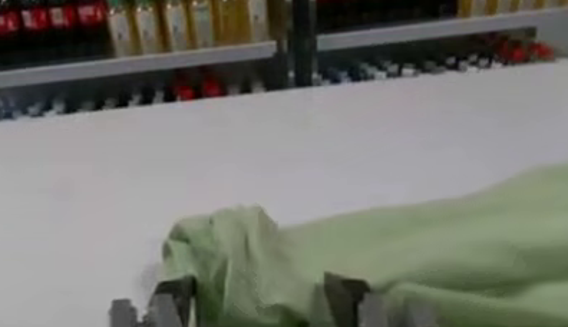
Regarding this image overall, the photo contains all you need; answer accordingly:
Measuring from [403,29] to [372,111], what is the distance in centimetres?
88.4

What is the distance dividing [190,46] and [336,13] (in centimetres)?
41.1

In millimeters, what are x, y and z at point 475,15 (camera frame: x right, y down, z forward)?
(534, -417, 1404)

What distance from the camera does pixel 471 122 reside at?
0.490 metres

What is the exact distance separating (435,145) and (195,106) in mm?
274

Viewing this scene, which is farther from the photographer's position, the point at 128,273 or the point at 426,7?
the point at 426,7

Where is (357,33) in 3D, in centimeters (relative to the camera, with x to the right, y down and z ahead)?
(19.4, -34.8, 130.6)

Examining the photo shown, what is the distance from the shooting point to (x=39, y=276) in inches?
11.16

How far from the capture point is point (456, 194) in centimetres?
36.2

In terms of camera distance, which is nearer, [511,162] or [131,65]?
[511,162]

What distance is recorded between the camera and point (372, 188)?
375 mm

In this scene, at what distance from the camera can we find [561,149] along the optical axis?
42.6 cm

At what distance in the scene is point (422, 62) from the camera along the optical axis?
1.571 meters

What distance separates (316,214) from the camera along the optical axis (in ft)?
1.120

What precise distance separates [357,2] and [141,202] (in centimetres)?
112.6

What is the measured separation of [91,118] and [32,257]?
0.274 meters

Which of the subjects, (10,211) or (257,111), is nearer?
(10,211)

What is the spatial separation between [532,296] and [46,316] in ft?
0.866

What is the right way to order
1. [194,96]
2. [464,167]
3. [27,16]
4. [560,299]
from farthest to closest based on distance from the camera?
[194,96]
[27,16]
[464,167]
[560,299]

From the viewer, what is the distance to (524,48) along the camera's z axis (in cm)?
152.8

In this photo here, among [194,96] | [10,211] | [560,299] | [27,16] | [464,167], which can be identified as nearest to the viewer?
[560,299]

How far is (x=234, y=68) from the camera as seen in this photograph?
1.494 meters

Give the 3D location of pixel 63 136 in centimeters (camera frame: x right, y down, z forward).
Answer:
(-24.0, -2.9, 49.3)
